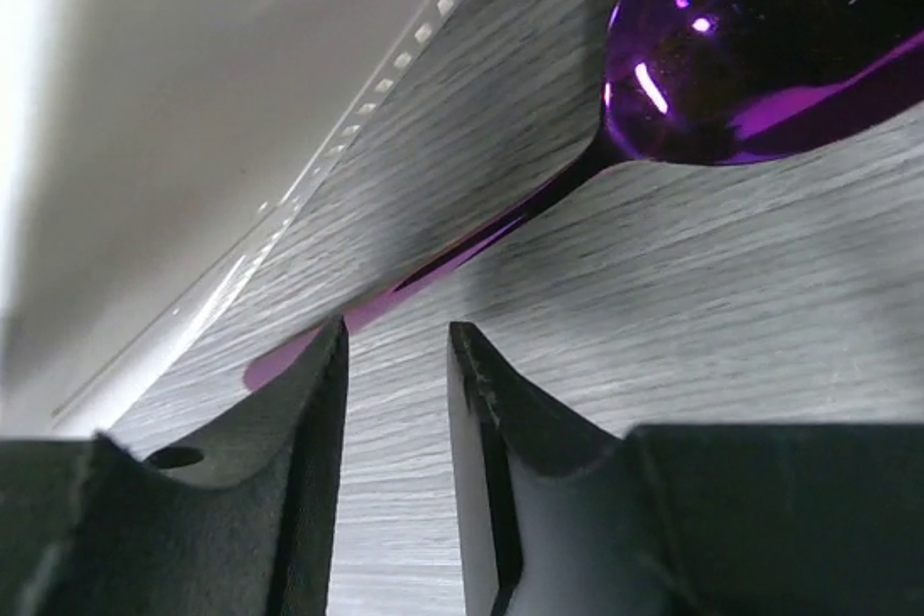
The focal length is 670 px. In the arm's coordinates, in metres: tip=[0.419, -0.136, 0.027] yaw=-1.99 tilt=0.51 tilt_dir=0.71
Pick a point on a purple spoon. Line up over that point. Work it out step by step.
Purple spoon: pixel (786, 19)
Going straight down, the gripper lands at: (422, 297)
Error right in the image ≈ 0.054 m
Error up in the image ≈ 0.079 m
Image right, in the arm's axes = (cos(yaw), sin(yaw)) = (cos(-1.99), sin(-1.99)) = (-0.407, -0.913)
Image up, in the arm's axes = (-sin(yaw), cos(yaw)) = (0.913, -0.407)
Move = error right * image right + error up * image up = 0.054 * (-0.407, -0.913) + 0.079 * (0.913, -0.407) = (0.050, -0.081) m
Target = tip + move = (0.419, -0.136) + (0.050, -0.081) = (0.469, -0.217) m
Length of the move = sqrt(0.050^2 + (-0.081)^2) = 0.095 m
Lined up to begin with (within 0.02 m)? 0.095 >= 0.02, so no
